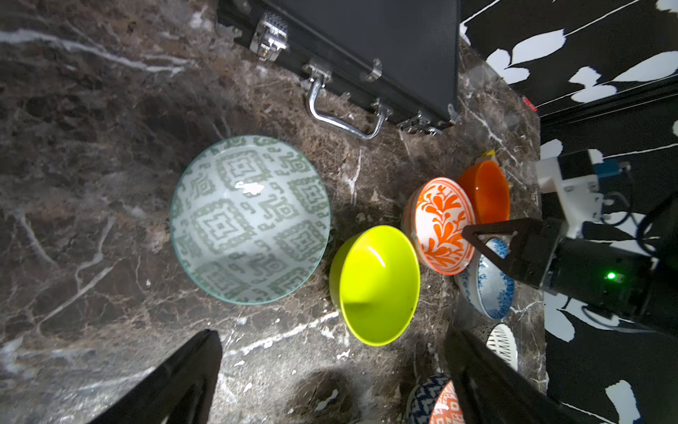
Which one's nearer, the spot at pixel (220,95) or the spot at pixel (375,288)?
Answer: The spot at pixel (220,95) is closer to the camera.
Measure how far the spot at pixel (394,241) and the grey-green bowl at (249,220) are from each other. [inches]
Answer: ~6.3 in
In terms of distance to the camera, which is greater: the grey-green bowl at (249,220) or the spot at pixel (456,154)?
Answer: The spot at pixel (456,154), I'd say.
